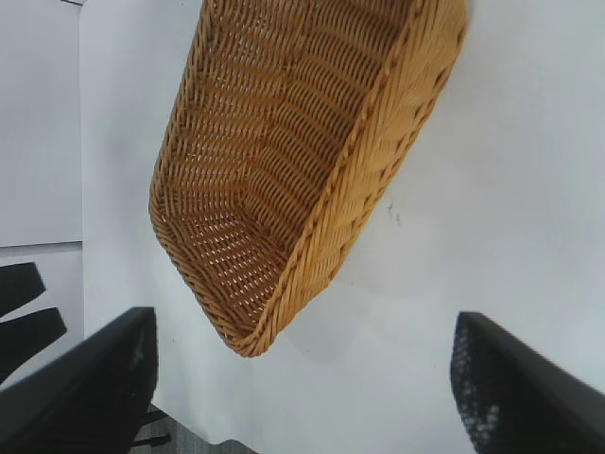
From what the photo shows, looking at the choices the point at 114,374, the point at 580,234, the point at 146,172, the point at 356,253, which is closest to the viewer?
the point at 114,374

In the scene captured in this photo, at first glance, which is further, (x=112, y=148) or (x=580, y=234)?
(x=112, y=148)

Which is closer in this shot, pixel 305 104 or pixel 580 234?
pixel 580 234

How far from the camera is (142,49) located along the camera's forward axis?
561 millimetres

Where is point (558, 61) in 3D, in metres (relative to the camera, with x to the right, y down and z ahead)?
(0.131, -0.082, 0.257)

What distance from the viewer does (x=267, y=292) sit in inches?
14.74

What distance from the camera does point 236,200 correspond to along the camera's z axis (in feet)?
1.446

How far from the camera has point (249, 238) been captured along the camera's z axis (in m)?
0.413

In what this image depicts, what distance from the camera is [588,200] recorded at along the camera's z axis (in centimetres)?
24.9

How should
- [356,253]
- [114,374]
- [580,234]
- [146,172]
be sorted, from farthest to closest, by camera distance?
[146,172] > [356,253] > [580,234] > [114,374]

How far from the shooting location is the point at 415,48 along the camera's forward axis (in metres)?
0.226

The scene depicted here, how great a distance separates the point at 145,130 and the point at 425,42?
416 mm

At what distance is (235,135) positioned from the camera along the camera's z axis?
40.5 centimetres

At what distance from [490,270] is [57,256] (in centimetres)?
64.3

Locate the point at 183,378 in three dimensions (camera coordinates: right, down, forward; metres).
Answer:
(-0.139, 0.180, 0.542)

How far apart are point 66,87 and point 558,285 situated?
69.0 cm

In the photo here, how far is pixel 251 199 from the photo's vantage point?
0.429m

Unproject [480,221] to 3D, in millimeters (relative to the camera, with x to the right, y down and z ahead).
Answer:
(102, 3, 288)

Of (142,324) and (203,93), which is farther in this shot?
(203,93)

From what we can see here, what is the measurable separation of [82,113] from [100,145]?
0.074m

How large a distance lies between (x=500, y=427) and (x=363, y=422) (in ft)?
0.934

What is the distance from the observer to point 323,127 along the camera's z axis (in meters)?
0.370

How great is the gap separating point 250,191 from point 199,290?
110mm
